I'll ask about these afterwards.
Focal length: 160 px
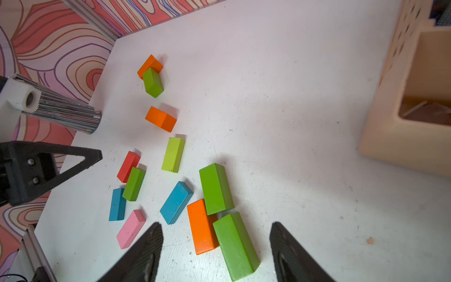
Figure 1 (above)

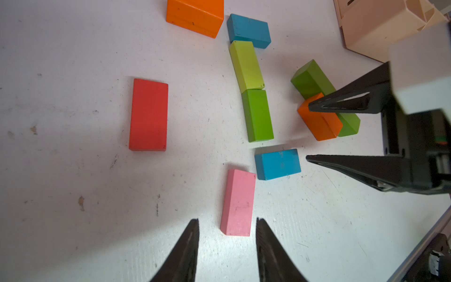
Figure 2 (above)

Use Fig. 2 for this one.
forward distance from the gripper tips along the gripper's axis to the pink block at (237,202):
55 mm
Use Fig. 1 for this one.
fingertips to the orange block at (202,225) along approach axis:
79 mm
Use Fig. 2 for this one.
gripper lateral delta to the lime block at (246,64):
right: 25 mm
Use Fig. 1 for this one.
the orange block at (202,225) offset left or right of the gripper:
left: 22 mm
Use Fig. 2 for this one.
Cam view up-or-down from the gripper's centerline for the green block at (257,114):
up
